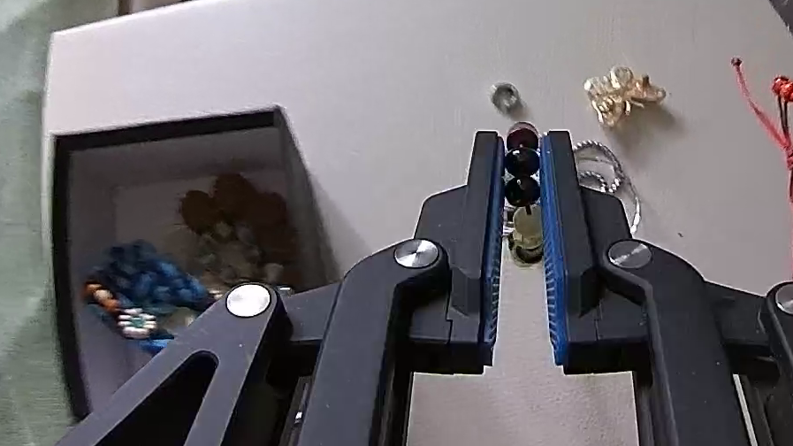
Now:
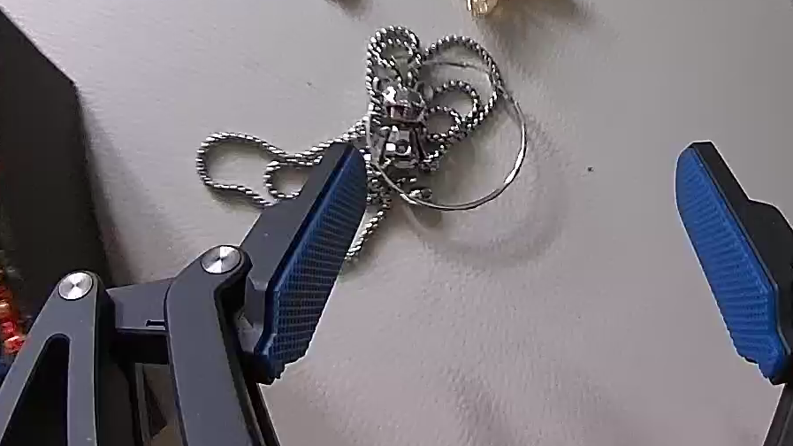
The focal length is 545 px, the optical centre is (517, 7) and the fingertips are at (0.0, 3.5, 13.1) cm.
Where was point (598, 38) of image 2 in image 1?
[693, 144]
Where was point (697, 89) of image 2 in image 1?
[766, 185]
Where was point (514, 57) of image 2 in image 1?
[631, 156]
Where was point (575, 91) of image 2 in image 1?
[675, 181]
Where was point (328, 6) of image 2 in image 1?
[501, 116]
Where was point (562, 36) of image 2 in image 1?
[666, 142]
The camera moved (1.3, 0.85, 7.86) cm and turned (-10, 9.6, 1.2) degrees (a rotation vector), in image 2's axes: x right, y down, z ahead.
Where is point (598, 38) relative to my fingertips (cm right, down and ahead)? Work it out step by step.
In image 1: (693, 144)
Lens distortion: small
Without the rotation = (693, 144) rotated by (10, -9.6, -1.2) degrees = (595, 40)
Disparity in x = 595 - 598 = -3 px, too small to triangulate
Depth by eye ≈ 20.6 cm
Right of the camera = (x - centre x) · depth / focal length = (598 - 517) · 20.6 / 545 = 3.1 cm
Down from the camera = (y - centre y) · depth / focal length = (38 - 7) · 20.6 / 545 = 1.2 cm
From the fingertips = (right, down, depth) - fingertips = (3.1, 1.2, 20.6) - (0.0, 3.5, 13.1) = (3.1, -2.3, 7.5) cm
If I closed now, would that point be between the fingertips? no
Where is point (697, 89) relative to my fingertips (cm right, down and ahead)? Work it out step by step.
In image 1: (766, 185)
Lens distortion: too large to triangulate
Depth by eye ≈ 20.7 cm
Right of the camera ≈ 7.2 cm
Down from the camera ≈ 3.3 cm
From the fingertips = (right, down, depth) - fingertips = (7.2, 3.3, 20.7) - (0.0, 3.5, 13.1) = (7.2, -0.2, 7.6) cm
If I closed now, would that point be between the fingertips? no
